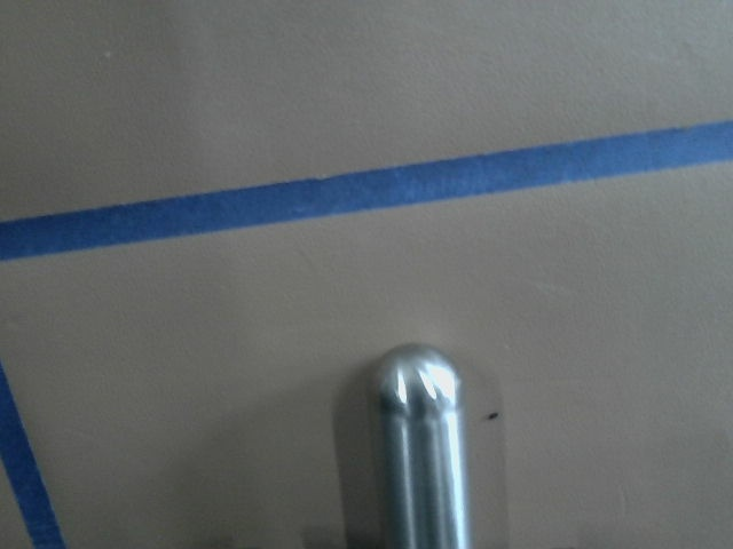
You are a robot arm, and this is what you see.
**Let me know the depth of the point at column 291, row 394. (in millimeters)**
148 mm

**Work out how far the point at column 7, row 474 is from the camera's viewpoint. (in millimeters)**
154 mm

**From the camera's point of view, which is nearer: the point at column 281, row 55 or the point at column 330, row 514?**
the point at column 281, row 55

**Give the 3D distance separating the point at column 7, row 474 and the point at column 583, row 339. (in millimeters)**
169 mm

**What's the distance to the point at column 486, row 341 from the camera position? (in millimeters)**
145 mm

